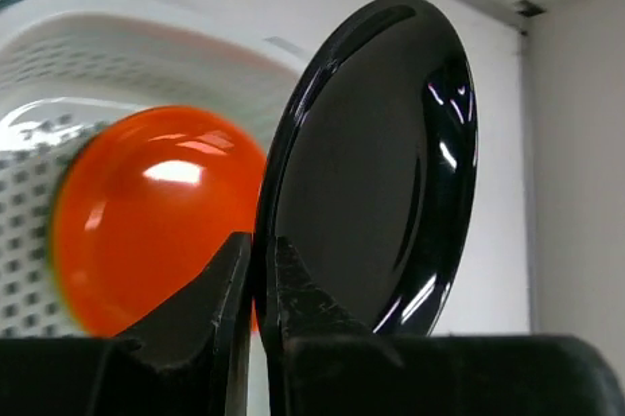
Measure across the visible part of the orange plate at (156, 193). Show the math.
Real size ≈ 13.6 cm
Edge pixels: (57, 277), (241, 130)
Size in the image = √((241 − 57)² + (277 − 130)²) = 236 px
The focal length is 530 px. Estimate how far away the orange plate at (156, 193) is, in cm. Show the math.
Distance = focal length × real size / size in the image = 530 × 13.6 / 236 = 30.5 cm
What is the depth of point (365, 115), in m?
0.173
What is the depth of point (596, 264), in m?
0.680
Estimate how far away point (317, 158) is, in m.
0.155
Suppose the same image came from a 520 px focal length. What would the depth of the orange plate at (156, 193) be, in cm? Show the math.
Distance = focal length × real size / size in the image = 520 × 13.6 / 236 = 30.0 cm
